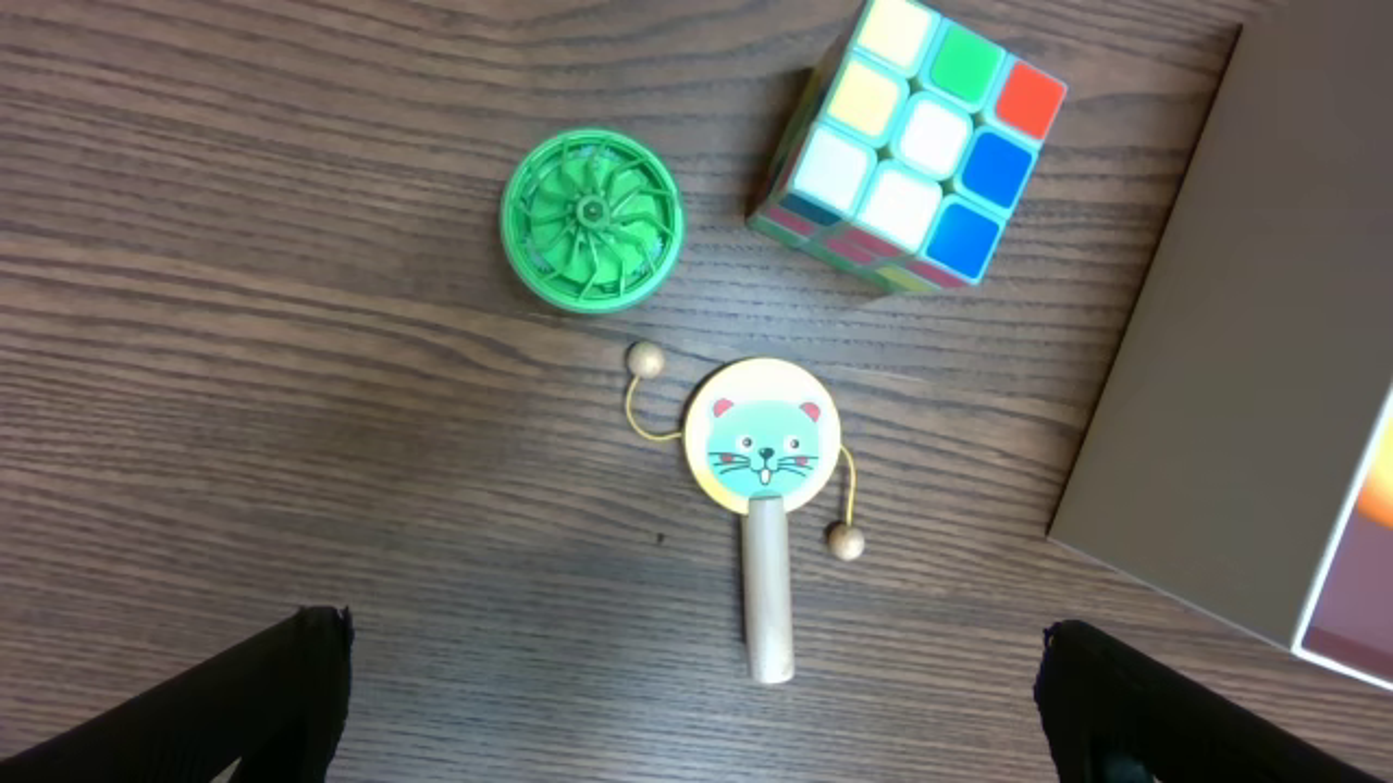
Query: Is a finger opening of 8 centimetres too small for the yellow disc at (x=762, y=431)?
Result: no
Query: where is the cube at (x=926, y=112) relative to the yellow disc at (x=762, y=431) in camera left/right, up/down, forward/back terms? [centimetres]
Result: 3.6 centimetres right / 8.1 centimetres up / 5.0 centimetres back
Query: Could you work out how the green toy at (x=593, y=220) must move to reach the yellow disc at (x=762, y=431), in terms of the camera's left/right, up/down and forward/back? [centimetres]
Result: 4.9 centimetres right / 6.0 centimetres down / 2.7 centimetres forward
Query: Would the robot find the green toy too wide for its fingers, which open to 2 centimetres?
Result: yes
